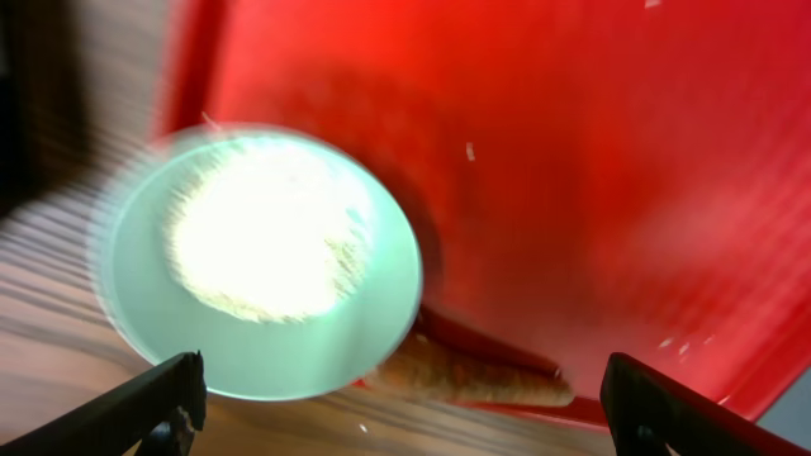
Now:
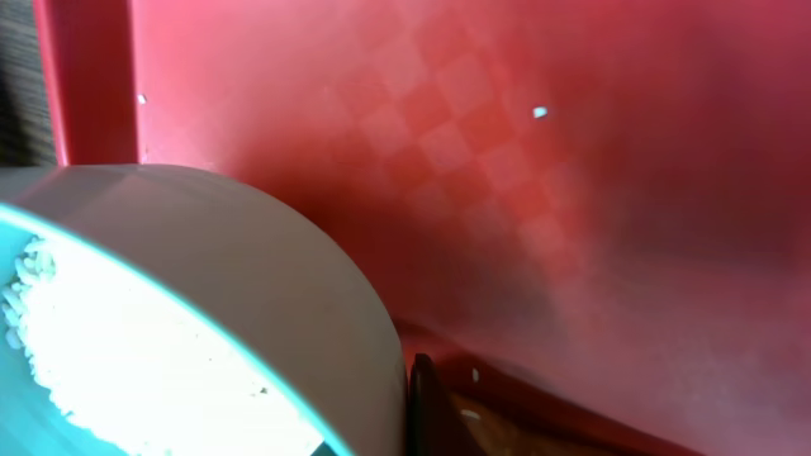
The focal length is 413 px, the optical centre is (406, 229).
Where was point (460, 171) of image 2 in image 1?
[429, 190]
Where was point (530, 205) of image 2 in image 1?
[465, 212]
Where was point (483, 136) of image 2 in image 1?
[444, 171]
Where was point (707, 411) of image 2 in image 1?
[550, 333]
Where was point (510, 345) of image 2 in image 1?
[446, 298]
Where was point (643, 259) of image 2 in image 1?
[521, 243]
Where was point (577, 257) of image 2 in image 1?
[487, 242]
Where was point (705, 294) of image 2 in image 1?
[550, 263]
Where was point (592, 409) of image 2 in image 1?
[490, 338]
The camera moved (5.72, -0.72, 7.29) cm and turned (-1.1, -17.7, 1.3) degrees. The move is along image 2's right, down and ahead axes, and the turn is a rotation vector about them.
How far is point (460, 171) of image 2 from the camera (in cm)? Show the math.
Match in image 1: (429, 190)
Lens distortion: small
Corrected for the turn = (429, 190) rotated by (1.1, 17.7, -1.3) degrees = (563, 177)
Parallax in x = 563 - 460 = 103 px
Pixels from centre = 563 - 406 = 157 px
Depth = (focal length × move right - pixels from centre × move ahead) / parallax = (413 × 5.72 - 157 × 7.29) / 103 = (2362.36 - 1144.53) / 103 = 1217.83 / 103 = 11.8 cm
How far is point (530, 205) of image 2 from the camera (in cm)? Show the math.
Match in image 1: (465, 212)
Lens distortion: small
Corrected for the turn = (465, 212) rotated by (1.1, 17.7, -1.3) degrees = (605, 199)
Parallax in x = 605 - 530 = 75 px
Pixels from centre = 605 - 406 = 199 px
Depth = (focal length × move right - pixels from centre × move ahead) / parallax = (413 × 5.72 - 199 × 7.29) / 75 = (2362.36 - 1450.71) / 75 = 911.65 / 75 = 12.2 cm
